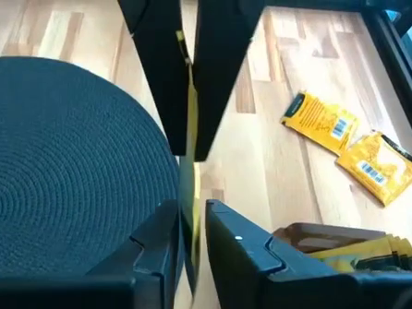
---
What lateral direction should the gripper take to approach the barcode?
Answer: Right.
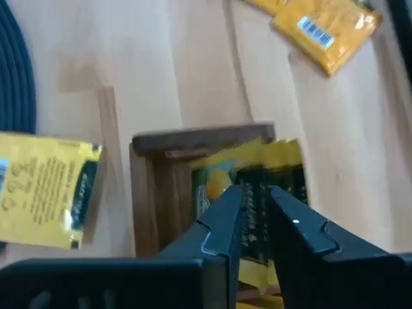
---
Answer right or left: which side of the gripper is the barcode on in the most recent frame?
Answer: Right.
